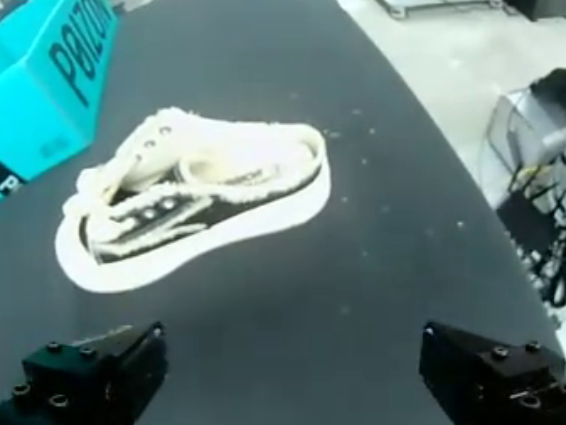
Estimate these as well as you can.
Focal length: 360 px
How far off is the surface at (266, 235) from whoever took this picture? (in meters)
Approx. 0.30 meters.
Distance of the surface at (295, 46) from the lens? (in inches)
Approx. 17 inches.
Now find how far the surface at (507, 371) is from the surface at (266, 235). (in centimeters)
Approx. 25 centimeters.
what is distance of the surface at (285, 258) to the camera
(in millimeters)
Approx. 286 millimeters.
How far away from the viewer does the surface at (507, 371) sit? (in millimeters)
Approx. 63 millimeters.
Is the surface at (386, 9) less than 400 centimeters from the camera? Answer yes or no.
Yes.
